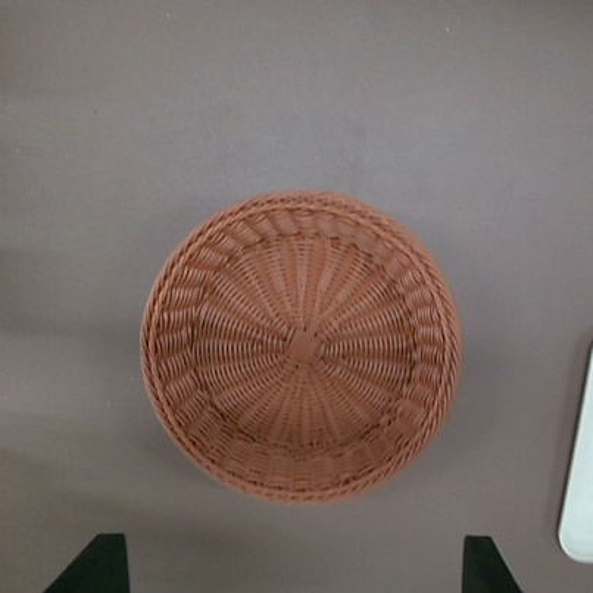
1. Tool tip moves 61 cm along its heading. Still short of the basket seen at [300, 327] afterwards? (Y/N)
N.
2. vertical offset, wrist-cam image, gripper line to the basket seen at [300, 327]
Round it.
Up 2 cm.
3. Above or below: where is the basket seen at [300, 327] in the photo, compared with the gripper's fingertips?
Above.
